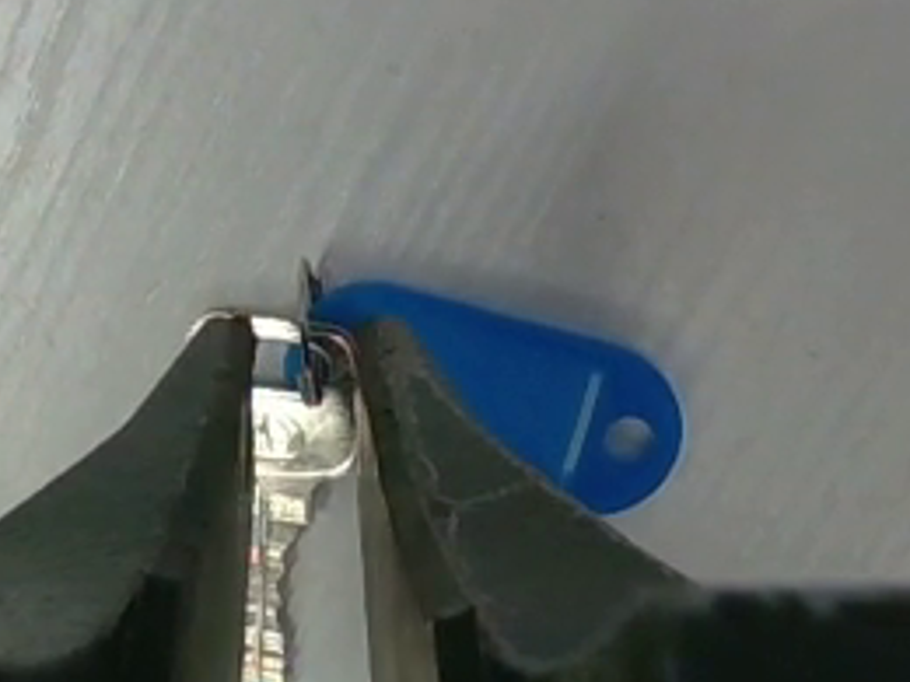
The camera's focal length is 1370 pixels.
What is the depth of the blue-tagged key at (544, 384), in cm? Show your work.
True span ≈ 3.9 cm
Edges: (405, 288), (670, 471)
Apparent span = sqrt((670 - 405)^2 + (471 - 288)^2) = 322 px
Depth = focal length * true span / apparent span = 1370 * 3.9 / 322 = 16.6 cm
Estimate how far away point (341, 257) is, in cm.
16.8
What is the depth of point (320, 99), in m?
0.166
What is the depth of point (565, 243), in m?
0.165
